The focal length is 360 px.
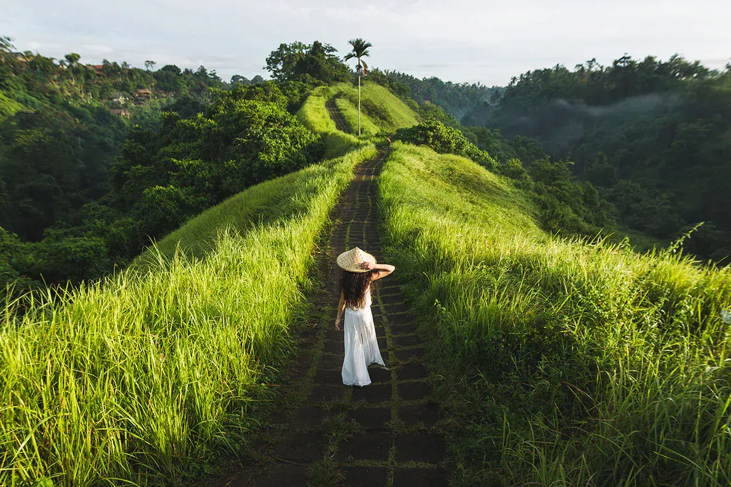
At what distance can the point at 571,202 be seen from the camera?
26460mm

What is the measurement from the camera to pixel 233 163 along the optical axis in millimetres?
20128

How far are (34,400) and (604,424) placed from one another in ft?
12.6

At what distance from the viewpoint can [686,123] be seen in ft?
157

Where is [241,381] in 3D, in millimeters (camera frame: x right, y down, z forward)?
(-1183, 1318, 3404)

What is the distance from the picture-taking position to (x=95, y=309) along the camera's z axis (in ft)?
10.9

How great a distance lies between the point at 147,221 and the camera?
16897 millimetres

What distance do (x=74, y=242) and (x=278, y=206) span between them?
8249 millimetres

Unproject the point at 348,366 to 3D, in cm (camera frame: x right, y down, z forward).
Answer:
(-18, 133, 384)

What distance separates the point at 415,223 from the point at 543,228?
12.7m

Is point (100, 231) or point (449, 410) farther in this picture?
point (100, 231)

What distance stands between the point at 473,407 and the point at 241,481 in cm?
199

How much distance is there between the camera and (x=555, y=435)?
260 cm

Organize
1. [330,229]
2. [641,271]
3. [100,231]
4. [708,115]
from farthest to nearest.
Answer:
1. [708,115]
2. [100,231]
3. [330,229]
4. [641,271]

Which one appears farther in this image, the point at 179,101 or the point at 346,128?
the point at 179,101

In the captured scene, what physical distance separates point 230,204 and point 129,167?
20.3 meters

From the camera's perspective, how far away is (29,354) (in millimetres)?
2579

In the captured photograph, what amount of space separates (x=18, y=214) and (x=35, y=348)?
41949mm

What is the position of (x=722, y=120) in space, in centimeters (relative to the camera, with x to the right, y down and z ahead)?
(4569, -1577, 4574)

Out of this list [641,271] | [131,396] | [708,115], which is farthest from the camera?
[708,115]

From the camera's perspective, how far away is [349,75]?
6085 cm

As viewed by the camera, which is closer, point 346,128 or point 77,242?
point 77,242

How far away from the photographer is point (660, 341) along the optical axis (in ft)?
10.7
